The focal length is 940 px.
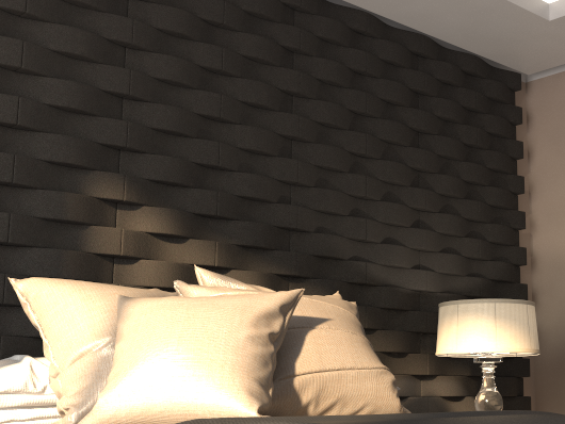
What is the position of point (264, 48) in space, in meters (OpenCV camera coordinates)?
(-0.07, -0.69, 4.01)

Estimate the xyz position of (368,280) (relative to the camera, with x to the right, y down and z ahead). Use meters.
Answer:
(0.38, 0.31, 4.20)

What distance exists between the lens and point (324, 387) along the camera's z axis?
2592 millimetres

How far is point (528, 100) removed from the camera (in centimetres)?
530

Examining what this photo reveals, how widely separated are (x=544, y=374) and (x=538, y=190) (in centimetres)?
103

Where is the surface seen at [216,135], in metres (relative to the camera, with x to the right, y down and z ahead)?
(-0.26, -0.31, 3.85)

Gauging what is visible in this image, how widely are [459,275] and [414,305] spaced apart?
366 millimetres

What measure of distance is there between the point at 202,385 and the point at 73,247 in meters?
1.23

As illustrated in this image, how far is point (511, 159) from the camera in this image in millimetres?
5034

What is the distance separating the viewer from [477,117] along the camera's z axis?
4914 millimetres

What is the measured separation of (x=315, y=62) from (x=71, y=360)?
201 cm

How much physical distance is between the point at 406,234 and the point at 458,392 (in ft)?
2.66

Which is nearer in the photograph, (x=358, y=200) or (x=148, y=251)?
(x=148, y=251)

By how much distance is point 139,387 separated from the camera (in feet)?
7.70

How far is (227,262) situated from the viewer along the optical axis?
12.3 feet

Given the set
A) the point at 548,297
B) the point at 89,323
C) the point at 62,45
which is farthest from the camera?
the point at 548,297

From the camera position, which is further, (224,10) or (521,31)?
(521,31)

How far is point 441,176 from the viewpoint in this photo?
4.63 m

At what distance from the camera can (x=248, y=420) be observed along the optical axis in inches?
81.5

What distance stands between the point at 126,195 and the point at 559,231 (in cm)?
256

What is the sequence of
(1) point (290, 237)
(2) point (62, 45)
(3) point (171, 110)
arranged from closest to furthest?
(2) point (62, 45) < (3) point (171, 110) < (1) point (290, 237)

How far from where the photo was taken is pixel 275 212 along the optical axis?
3949 mm
